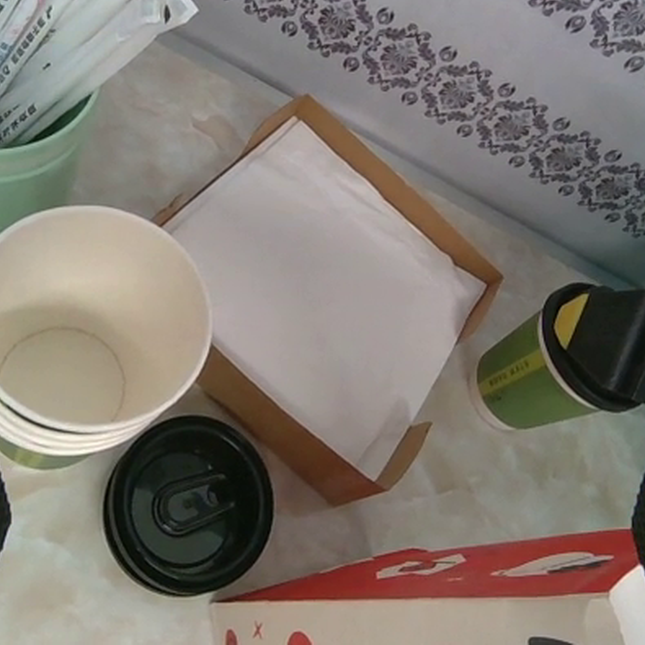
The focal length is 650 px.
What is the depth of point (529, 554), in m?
0.233
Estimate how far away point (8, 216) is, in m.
0.288
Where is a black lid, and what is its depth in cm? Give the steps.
Position in the image: (190, 489)
Edge pixels: (188, 417), (188, 595)
Size in the image = 595 - 417 = 178 px
Real size ≈ 9.0 cm
Depth = focal length · real size / size in the image = 650 · 9.0 / 178 = 32.9 cm
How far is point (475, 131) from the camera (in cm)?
57.7
